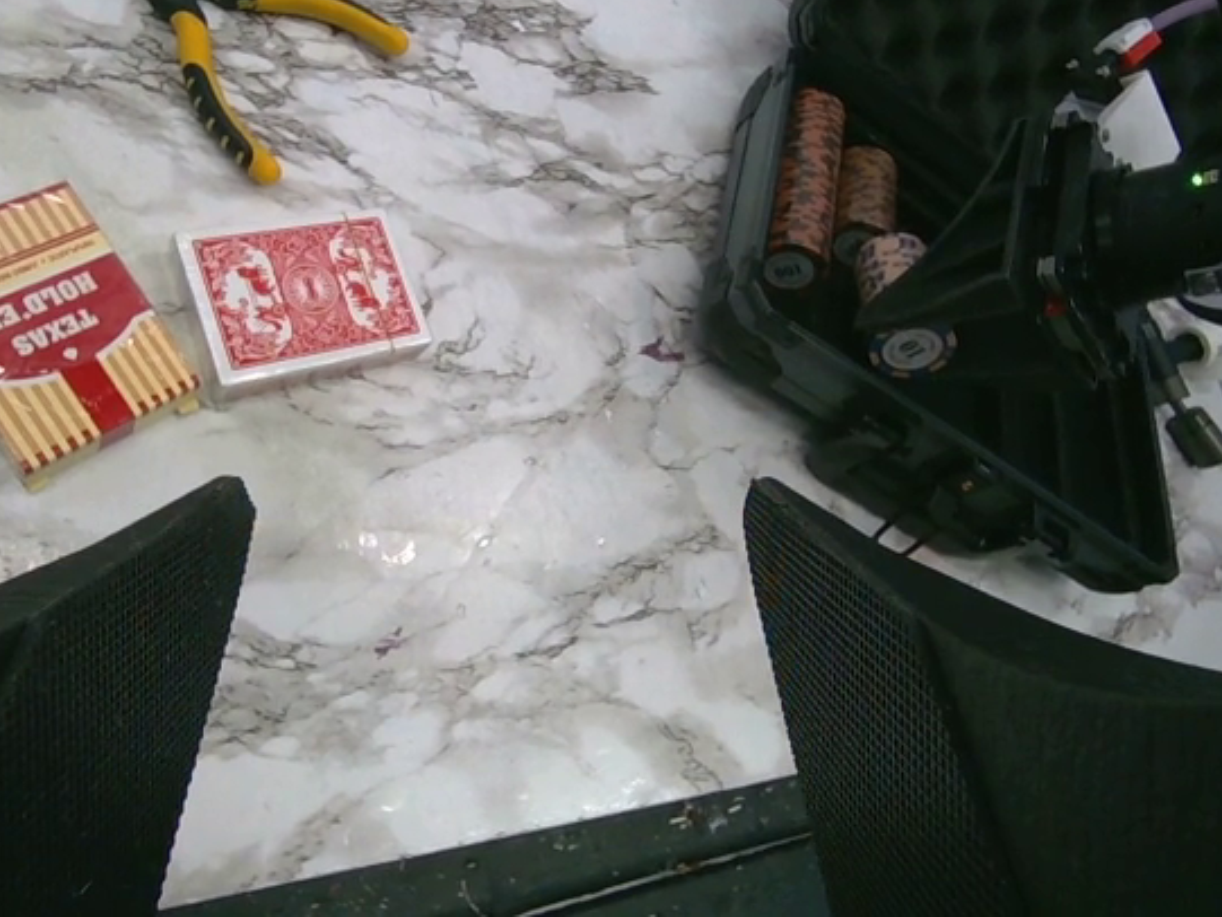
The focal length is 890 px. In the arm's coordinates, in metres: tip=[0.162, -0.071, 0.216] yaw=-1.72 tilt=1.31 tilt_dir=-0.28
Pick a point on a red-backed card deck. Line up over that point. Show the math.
Red-backed card deck: pixel (306, 297)
Where the gripper would land: (255, 642)
Error right in the image ~ -0.001 m
Error up in the image ~ 0.132 m
Image right, in the arm's axes = (cos(yaw), sin(yaw)) = (cos(-1.72), sin(-1.72)) = (-0.149, -0.989)
Image up, in the arm's axes = (-sin(yaw), cos(yaw)) = (0.989, -0.149)
Move = error right * image right + error up * image up = -0.001 * (-0.149, -0.989) + 0.132 * (0.989, -0.149) = (0.131, -0.019) m
Target = tip + move = (0.162, -0.071) + (0.131, -0.019) = (0.293, -0.090) m
Distance to move = sqrt(0.131**2 + (-0.019)**2) = 0.132 m
Already lined up (within 0.02 m)? 0.132 >= 0.02, so no
